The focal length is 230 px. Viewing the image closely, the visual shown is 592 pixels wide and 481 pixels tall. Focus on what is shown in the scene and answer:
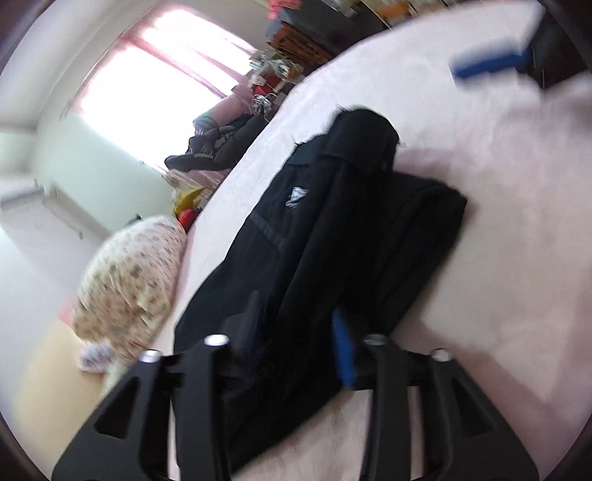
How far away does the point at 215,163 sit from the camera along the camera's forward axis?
144.1cm

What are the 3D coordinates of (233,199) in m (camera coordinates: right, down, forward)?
(-0.190, -0.129, 0.676)

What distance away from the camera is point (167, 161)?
53.83 inches

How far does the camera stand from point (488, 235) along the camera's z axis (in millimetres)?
91

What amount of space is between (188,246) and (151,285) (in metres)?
0.399

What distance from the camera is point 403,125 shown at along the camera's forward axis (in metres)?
0.201

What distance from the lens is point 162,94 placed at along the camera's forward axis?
1.632m

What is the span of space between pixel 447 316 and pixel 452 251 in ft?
0.122

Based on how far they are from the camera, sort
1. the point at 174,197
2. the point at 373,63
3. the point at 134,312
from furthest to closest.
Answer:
the point at 174,197 → the point at 134,312 → the point at 373,63

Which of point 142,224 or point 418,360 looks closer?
point 418,360

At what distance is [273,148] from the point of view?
2.082ft

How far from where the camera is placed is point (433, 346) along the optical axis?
9.0 cm

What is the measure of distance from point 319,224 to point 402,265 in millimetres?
48

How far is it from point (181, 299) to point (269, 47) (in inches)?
98.52

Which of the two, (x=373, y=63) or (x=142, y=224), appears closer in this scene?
(x=373, y=63)

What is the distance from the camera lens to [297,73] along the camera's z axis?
5.392 ft

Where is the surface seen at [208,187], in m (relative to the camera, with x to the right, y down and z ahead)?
(-0.847, -0.531, 2.064)

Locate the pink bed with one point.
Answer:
(500, 259)
